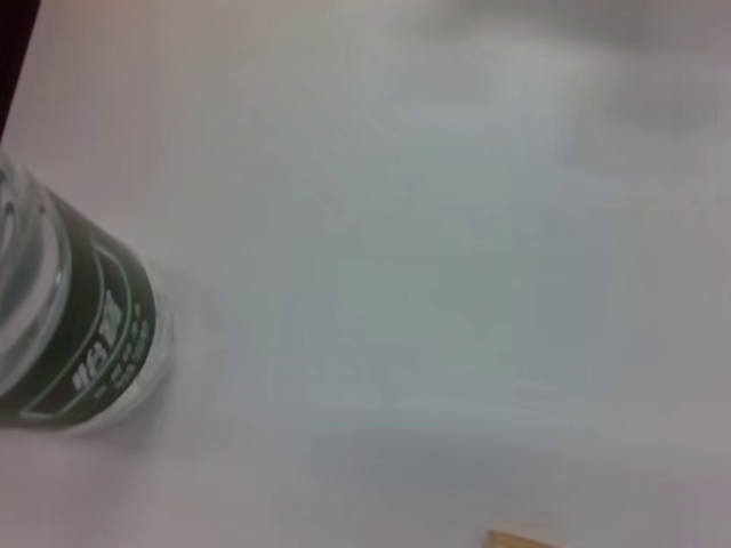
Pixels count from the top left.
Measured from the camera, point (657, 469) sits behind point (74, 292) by 0.05 m.
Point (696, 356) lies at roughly 0.21 m from the camera.
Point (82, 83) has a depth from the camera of 0.25 m.
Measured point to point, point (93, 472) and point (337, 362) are 0.08 m apart.
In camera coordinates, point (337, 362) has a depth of 0.22 m.
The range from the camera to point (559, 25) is 0.24 m.
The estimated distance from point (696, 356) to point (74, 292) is 0.18 m.
